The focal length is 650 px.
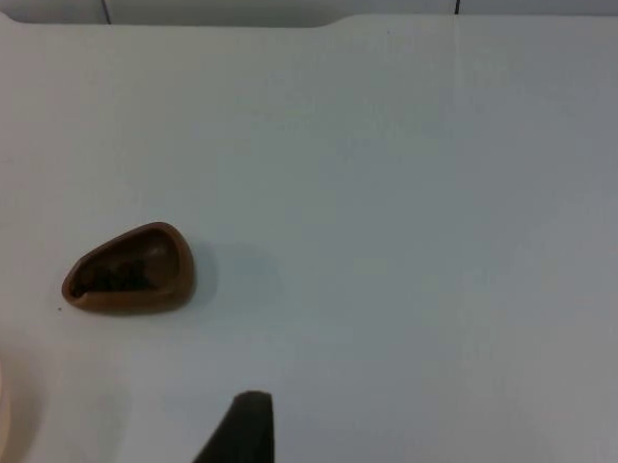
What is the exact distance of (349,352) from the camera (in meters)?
0.445

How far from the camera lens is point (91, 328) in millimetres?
467

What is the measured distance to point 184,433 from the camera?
0.409m

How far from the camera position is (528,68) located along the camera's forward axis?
0.663m

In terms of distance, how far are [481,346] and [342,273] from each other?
0.376 ft

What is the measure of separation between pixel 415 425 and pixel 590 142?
12.73 inches

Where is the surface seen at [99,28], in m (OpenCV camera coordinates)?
(-0.234, -0.227, 0.741)

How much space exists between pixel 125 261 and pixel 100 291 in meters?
0.037

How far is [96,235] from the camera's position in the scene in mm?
528

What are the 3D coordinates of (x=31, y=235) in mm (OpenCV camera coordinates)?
(-226, 3, 530)

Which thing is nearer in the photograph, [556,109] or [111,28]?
[556,109]

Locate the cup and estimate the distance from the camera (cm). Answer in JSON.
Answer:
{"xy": [129, 269], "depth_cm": 49.1}

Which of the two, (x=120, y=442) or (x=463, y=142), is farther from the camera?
(x=463, y=142)

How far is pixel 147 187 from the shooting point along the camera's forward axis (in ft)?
1.851

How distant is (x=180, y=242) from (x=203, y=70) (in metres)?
0.260

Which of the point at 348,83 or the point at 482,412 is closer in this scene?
the point at 482,412

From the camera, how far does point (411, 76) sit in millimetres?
663

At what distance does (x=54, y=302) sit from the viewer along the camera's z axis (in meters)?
0.483
